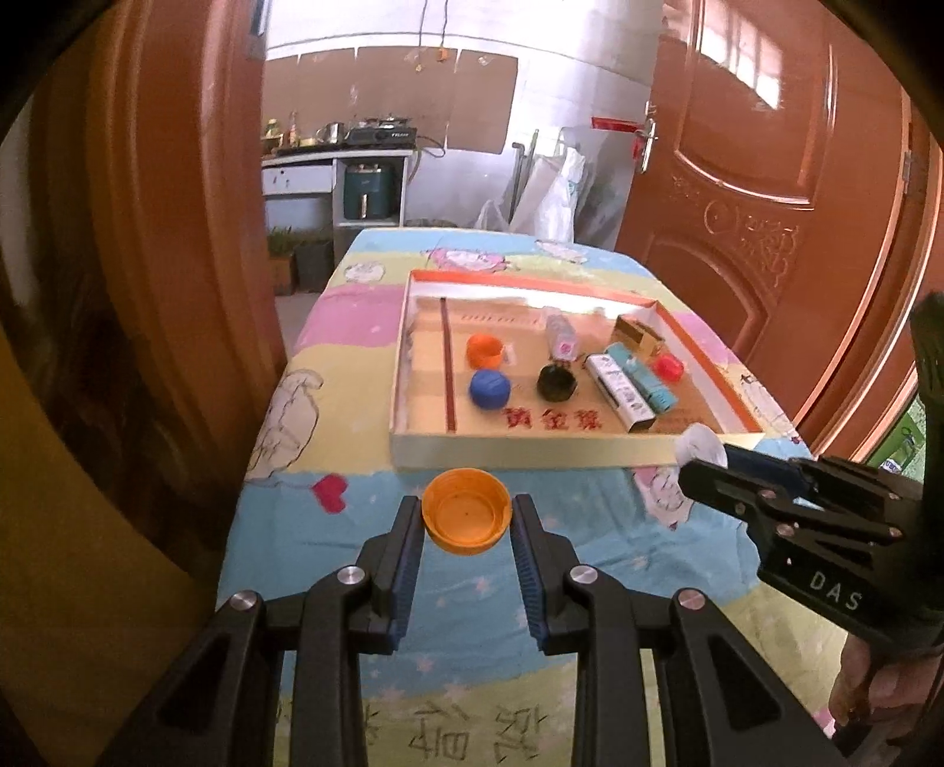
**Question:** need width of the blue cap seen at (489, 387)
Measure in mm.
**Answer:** about 29 mm

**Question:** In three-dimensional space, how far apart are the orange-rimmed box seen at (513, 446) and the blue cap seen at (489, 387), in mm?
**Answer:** about 61 mm

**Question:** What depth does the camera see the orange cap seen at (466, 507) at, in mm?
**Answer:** about 121 mm

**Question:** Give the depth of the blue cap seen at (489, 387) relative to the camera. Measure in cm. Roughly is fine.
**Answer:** about 25 cm

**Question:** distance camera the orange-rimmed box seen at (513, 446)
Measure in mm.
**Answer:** about 205 mm

